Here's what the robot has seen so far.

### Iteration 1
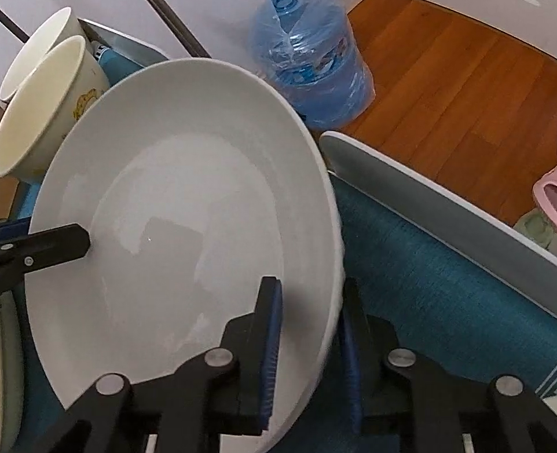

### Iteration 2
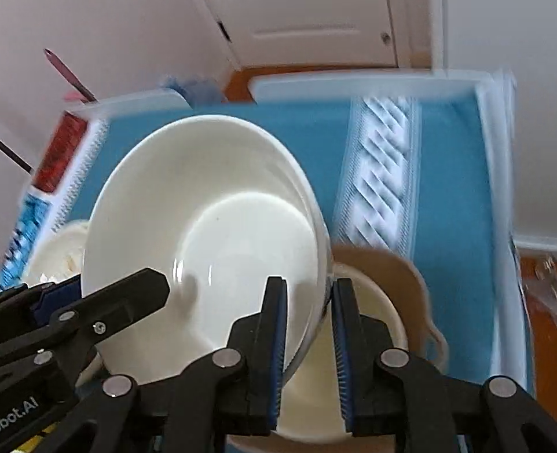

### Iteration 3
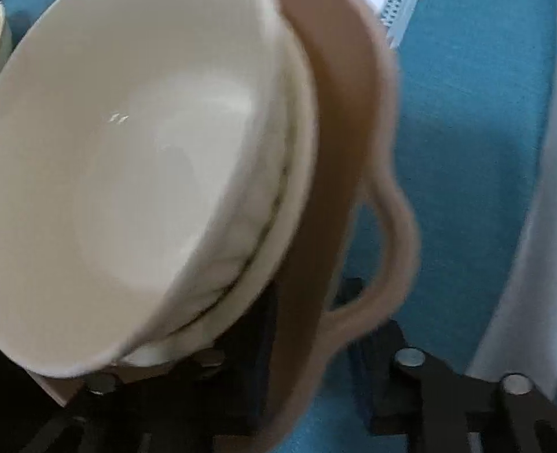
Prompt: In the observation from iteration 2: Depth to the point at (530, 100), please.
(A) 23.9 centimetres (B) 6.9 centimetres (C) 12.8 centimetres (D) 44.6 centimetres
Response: (D)

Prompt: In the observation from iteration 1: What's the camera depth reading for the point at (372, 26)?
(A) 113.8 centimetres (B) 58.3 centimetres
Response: (A)

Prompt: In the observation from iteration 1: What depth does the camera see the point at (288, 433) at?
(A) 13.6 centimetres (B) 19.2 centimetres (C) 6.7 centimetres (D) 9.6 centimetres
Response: (A)

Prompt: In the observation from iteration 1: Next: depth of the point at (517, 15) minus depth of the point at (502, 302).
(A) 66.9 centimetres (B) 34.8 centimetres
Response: (A)

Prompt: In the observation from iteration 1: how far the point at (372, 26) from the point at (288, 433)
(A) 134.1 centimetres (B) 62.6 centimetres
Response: (A)

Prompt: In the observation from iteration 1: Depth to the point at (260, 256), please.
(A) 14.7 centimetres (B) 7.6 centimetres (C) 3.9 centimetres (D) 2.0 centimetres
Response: (A)

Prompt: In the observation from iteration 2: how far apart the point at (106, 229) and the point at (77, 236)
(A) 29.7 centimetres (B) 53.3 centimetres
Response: (A)

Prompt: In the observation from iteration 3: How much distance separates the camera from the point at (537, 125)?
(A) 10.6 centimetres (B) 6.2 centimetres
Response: (A)

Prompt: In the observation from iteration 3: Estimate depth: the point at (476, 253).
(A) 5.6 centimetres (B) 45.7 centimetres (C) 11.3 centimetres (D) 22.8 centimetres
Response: (C)

